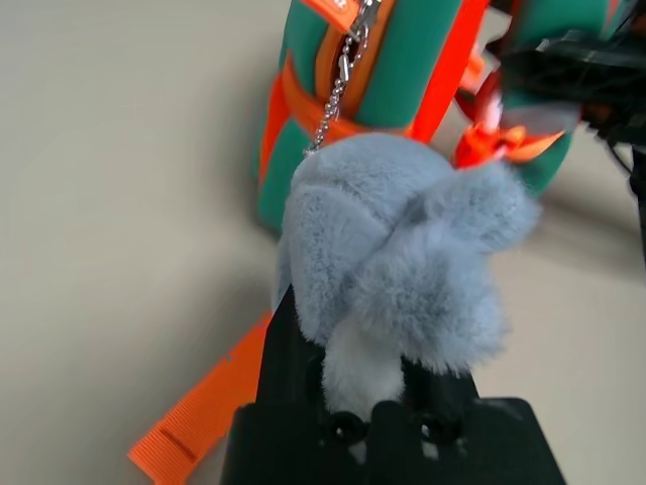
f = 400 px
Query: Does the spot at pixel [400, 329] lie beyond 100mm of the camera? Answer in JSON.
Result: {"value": false}
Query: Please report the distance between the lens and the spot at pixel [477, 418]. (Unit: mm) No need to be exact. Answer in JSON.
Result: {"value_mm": 62}
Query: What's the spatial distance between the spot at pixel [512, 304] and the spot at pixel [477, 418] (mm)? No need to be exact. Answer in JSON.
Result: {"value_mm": 245}
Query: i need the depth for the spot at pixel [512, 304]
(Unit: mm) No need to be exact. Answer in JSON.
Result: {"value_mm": 281}
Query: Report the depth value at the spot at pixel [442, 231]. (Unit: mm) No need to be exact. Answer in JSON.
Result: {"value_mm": 72}
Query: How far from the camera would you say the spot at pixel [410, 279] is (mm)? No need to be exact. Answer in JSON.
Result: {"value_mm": 69}
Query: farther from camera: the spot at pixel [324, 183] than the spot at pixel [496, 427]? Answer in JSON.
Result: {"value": true}
